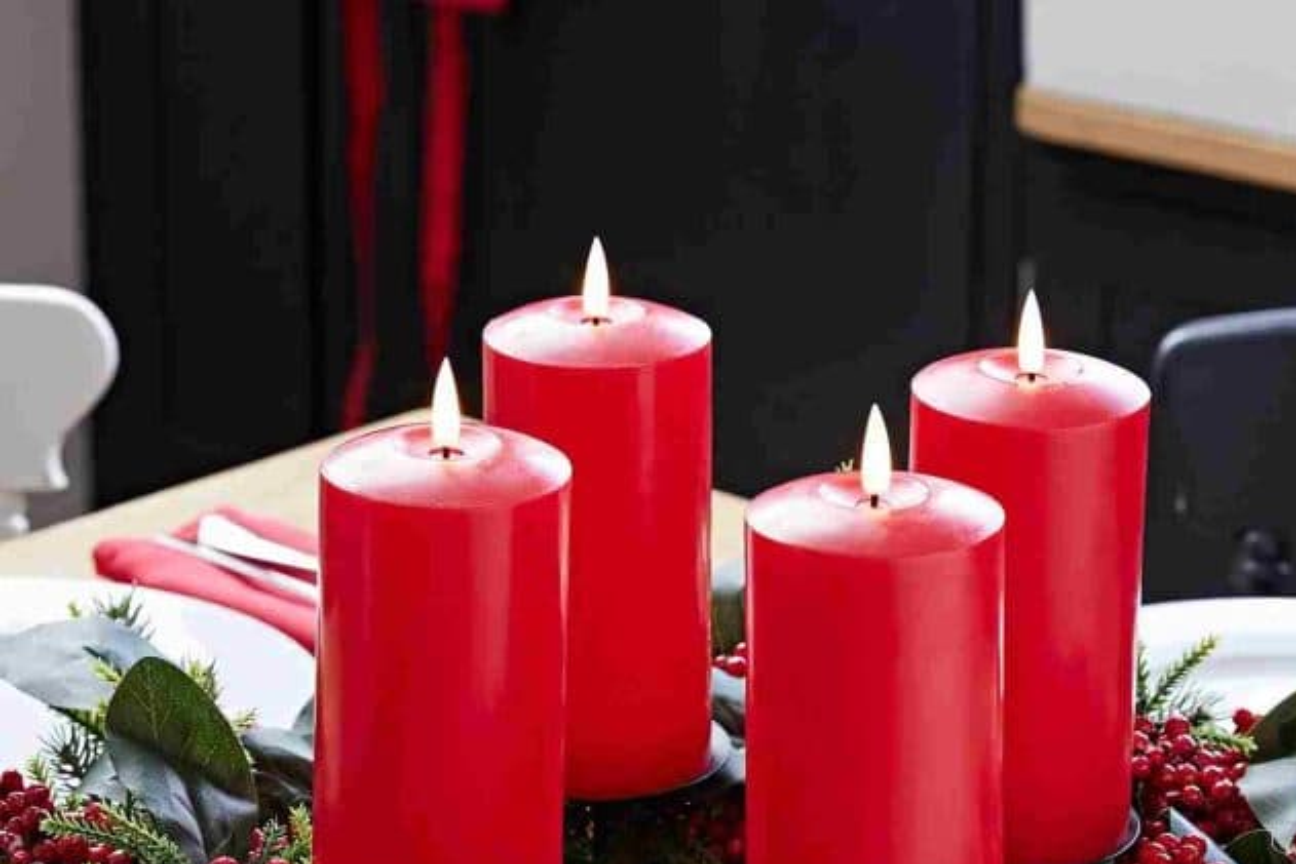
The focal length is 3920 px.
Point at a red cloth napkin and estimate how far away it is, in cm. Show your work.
Position in the image: (212, 577)
Edge pixels: (95, 546), (315, 608)
Size in the image = sqrt((315 - 95)**2 + (608 - 546)**2) = 229 px
True size ~ 9.9 cm
Depth = focal length * true size / size in the image = 3920 * 9.9 / 229 = 169.5 cm
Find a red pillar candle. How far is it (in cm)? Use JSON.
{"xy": [875, 756], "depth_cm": 107.6}
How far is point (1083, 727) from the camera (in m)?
1.188
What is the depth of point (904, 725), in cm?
107.3
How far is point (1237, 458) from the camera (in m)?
2.159
